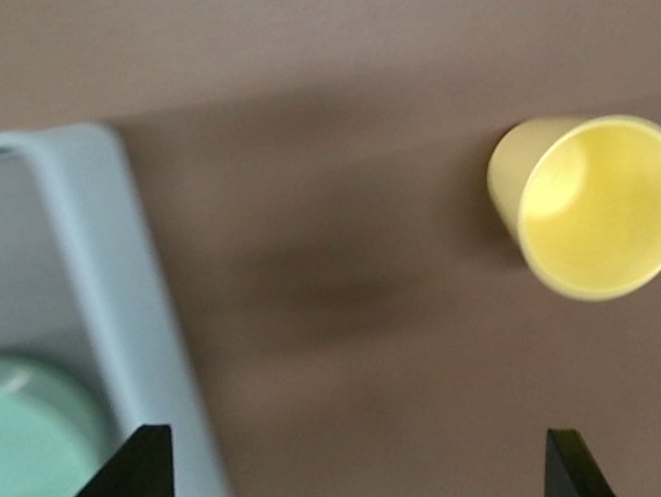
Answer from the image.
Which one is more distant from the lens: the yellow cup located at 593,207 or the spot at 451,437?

spot at 451,437

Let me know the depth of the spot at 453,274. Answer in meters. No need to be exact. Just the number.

0.34

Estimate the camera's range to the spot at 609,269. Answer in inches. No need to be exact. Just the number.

11

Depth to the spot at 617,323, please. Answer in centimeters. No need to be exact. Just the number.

36

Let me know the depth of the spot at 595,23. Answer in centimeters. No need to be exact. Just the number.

30

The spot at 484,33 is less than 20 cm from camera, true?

no

